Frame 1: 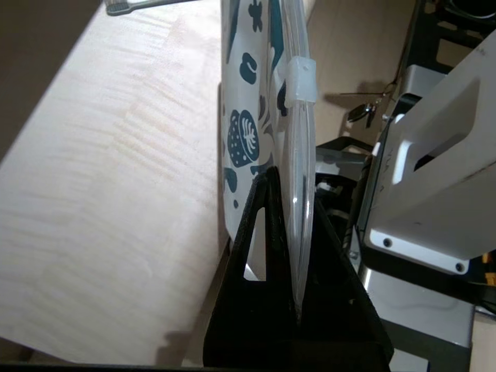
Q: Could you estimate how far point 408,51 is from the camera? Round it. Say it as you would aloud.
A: Fifty centimetres
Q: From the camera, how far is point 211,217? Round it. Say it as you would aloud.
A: Thirty-one centimetres
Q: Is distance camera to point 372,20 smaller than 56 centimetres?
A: Nope
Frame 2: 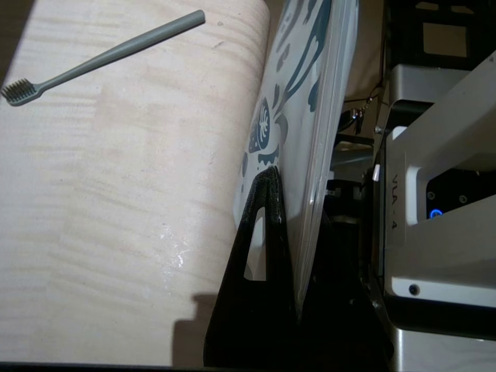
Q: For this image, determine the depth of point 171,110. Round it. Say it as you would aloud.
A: Twenty-eight centimetres
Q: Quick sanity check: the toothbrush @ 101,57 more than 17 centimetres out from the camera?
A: Yep
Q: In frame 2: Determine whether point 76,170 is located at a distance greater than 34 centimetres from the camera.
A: Nope
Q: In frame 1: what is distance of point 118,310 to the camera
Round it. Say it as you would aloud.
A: Twenty-seven centimetres
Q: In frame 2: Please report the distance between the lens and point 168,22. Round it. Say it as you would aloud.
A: Thirty centimetres
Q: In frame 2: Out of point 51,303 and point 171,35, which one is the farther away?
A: Point 171,35
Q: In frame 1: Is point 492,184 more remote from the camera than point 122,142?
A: Nope
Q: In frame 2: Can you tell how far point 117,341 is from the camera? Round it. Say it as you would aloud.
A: Twenty-three centimetres
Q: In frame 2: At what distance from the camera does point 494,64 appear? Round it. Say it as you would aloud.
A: Twenty-two centimetres
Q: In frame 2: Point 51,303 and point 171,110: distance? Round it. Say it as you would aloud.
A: Seventeen centimetres
